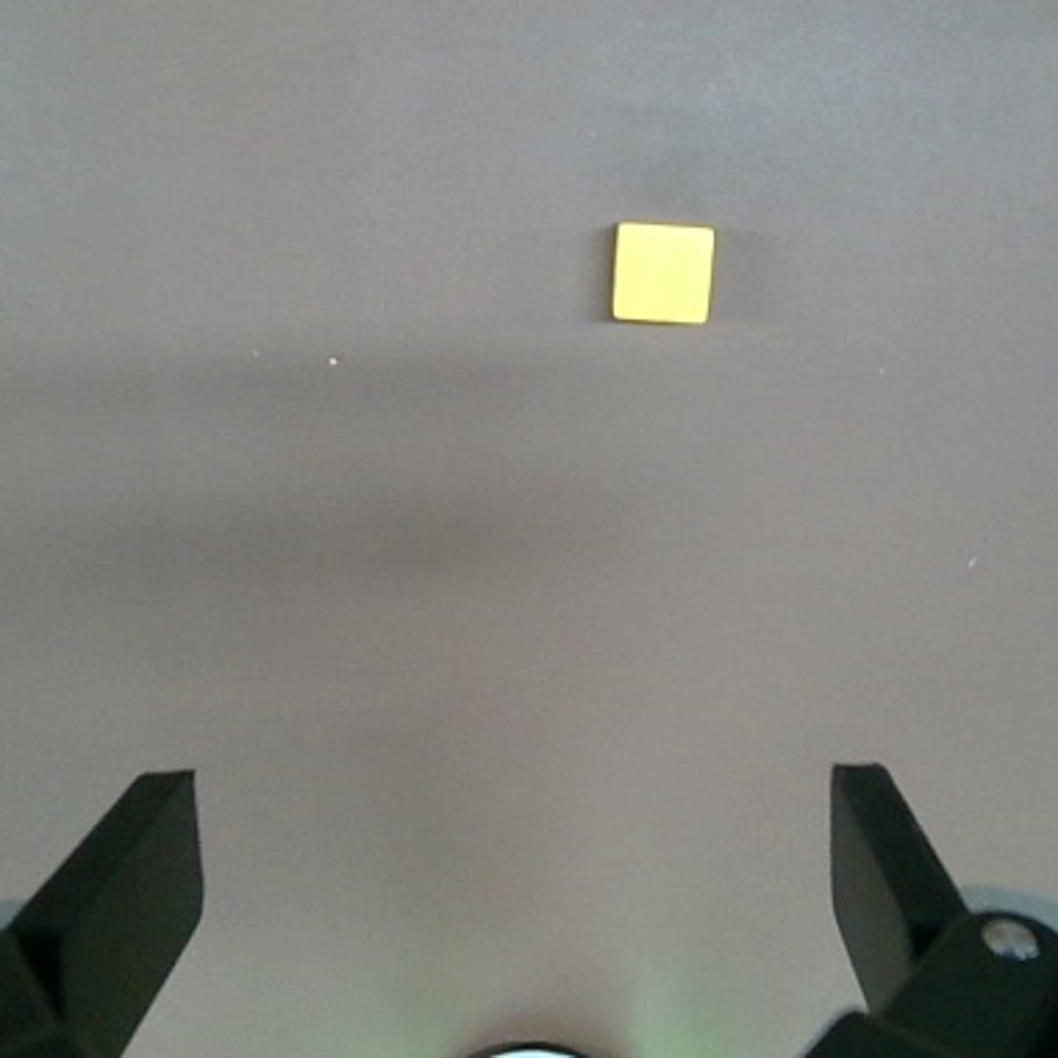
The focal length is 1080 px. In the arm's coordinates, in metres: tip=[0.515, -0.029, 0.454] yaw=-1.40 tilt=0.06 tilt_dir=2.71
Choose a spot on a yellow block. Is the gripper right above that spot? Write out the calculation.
Yellow block: at (665, 259)
Spot straight below the gripper: (589, 365)
Gap right in the picture ≈ 0.041 m
Gap up in the picture ≈ 0.062 m
Picture right, in the arm's axes = (cos(yaw), sin(yaw)) = (cos(-1.40), sin(-1.40)) = (0.170, -0.985)
Picture up, in the arm's axes = (-sin(yaw), cos(yaw)) = (0.985, 0.170)
Move = gap right × picture right + gap up × picture up = 0.041 × (0.170, -0.985) + 0.062 × (0.985, 0.170) = (0.068, -0.030) m
Goal = tip + move = (0.515, -0.029) + (0.068, -0.030) = (0.583, -0.059) m
Length of the move = √(0.068² + (-0.030)²) = 0.074 m
Lined up (within 0.02 m)? 0.074 ≥ 0.02, so no
